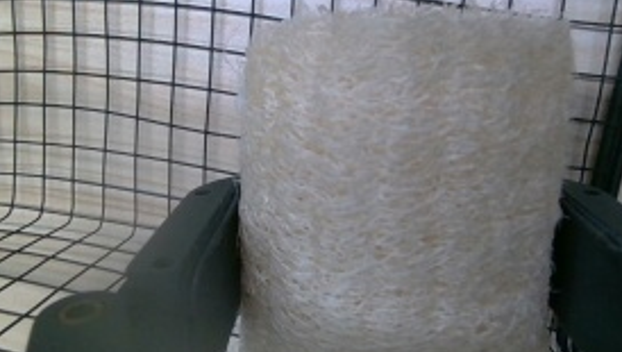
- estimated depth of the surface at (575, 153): 135 mm.
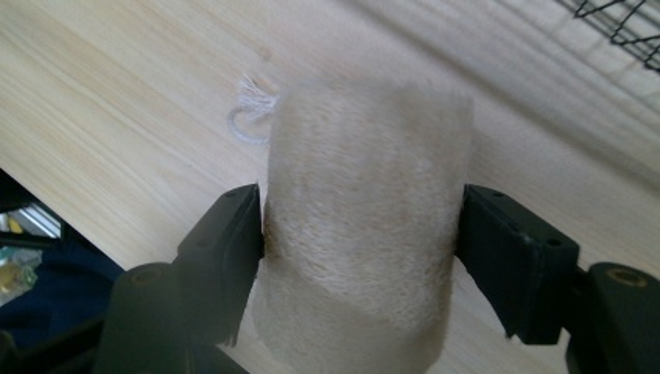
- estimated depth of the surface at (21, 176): 210 mm.
